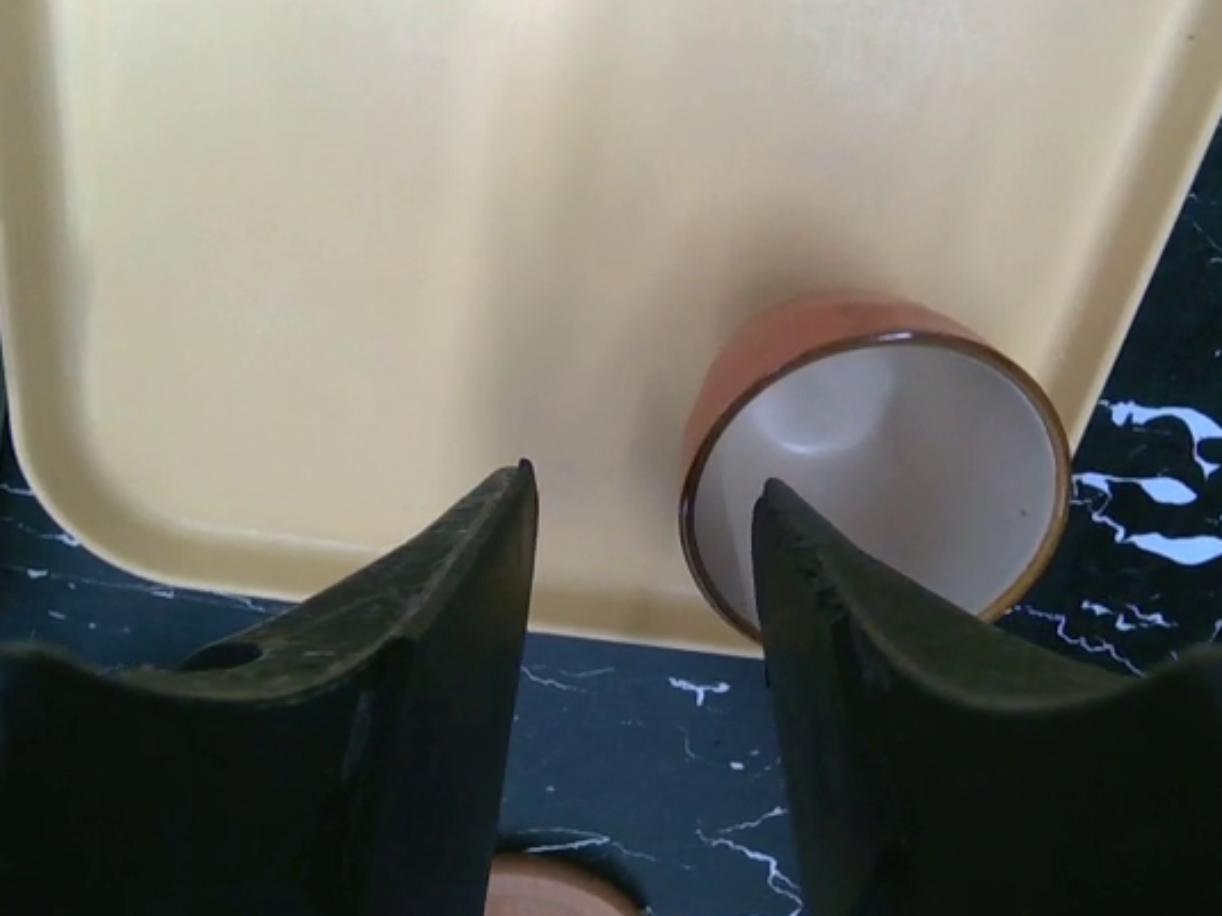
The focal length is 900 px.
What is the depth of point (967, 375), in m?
0.149
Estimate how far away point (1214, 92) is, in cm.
16.4
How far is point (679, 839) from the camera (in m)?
0.261
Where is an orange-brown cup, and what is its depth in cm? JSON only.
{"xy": [903, 426], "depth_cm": 18.2}
